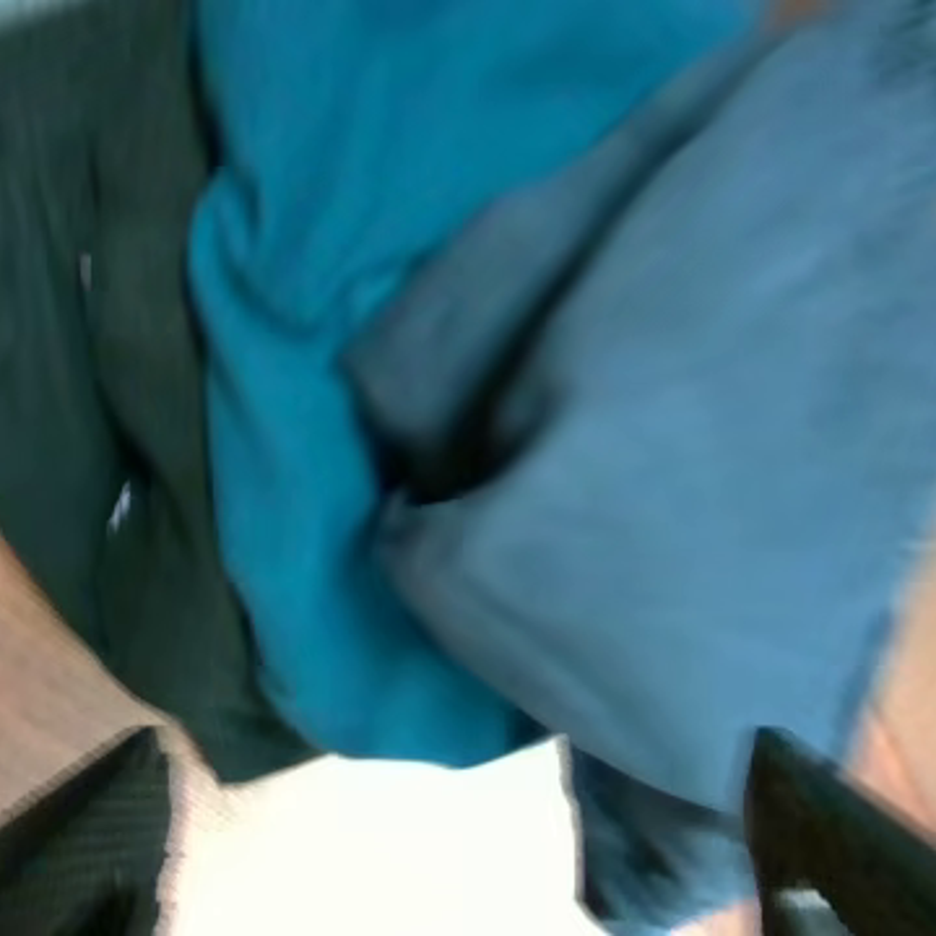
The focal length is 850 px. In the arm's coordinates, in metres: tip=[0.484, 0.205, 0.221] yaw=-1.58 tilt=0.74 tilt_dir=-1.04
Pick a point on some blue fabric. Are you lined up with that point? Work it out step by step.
Blue fabric: pixel (401, 105)
Spot straight below the gripper: (77, 537)
Offset right in the picture ≈ 0.057 m
Offset up in the picture ≈ 0.107 m
Picture right, in the arm's axes = (cos(yaw), sin(yaw)) = (cos(-1.58), sin(-1.58)) = (-0.009, -1.000)
Picture up, in the arm's axes = (-sin(yaw), cos(yaw)) = (1.000, -0.009)
Move = offset right × picture right + offset up × picture up = 0.057 × (-0.009, -1.000) + 0.107 × (1.000, -0.009) = (0.106, -0.058) m
New position = tip + move = (0.484, 0.205) + (0.106, -0.058) = (0.590, 0.147) m
Length of the move = √(0.106² + (-0.058)²) = 0.121 m
Lined up (within 0.02 m)? 0.121 ≥ 0.02, so no
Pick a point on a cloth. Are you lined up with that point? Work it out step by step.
Cloth: pixel (27, 170)
Spot straight below the gripper: (77, 537)
Offset right in the picture ≈ -0.012 m
Offset up in the picture ≈ 0.093 m
Picture right, in the arm's axes = (cos(yaw), sin(yaw)) = (cos(-1.58), sin(-1.58)) = (-0.009, -1.000)
Picture up, in the arm's axes = (-sin(yaw), cos(yaw)) = (1.000, -0.009)
Move = offset right × picture right + offset up × picture up = -0.012 × (-0.009, -1.000) + 0.093 × (1.000, -0.009) = (0.093, 0.011) m
New position = tip + move = (0.484, 0.205) + (0.093, 0.011) = (0.577, 0.216) m
Length of the move = √(0.093² + 0.011²) = 0.094 m
Lined up (within 0.02 m)? 0.094 ≥ 0.02, so no
